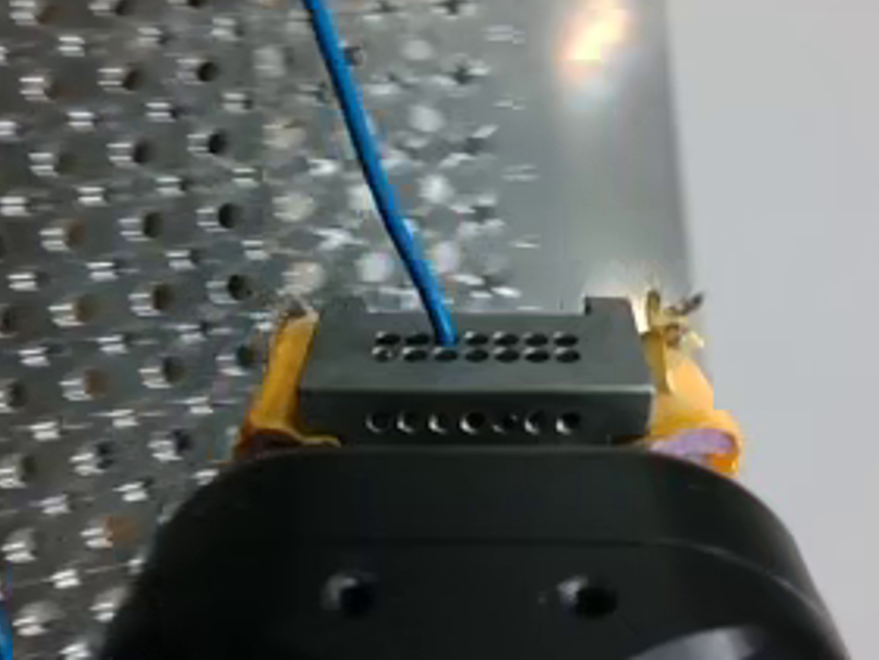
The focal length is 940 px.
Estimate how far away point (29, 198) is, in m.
0.255
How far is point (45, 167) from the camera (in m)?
0.256
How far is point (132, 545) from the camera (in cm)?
25.9
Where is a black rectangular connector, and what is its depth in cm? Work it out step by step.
Location: (542, 376)
Edge pixels: (304, 370), (645, 370)
Apparent size = 645 − 304 = 341 px
Actual size ≈ 4.0 cm
Depth = focal length × actual size ÷ apparent size = 940 × 4.0 ÷ 341 = 11.0 cm
